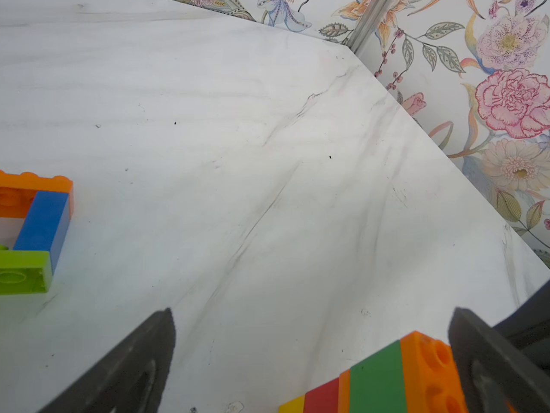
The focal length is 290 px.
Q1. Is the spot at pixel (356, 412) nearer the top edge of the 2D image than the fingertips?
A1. No.

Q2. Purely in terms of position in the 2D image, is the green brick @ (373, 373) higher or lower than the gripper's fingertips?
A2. The green brick @ (373, 373) is lower in the 2D image.

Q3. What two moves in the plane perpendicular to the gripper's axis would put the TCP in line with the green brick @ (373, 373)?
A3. 2.5cm to the right and 4.0cm down in the gripper frame.

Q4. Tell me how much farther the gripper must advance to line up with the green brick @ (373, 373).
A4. Around 0.9cm to go.

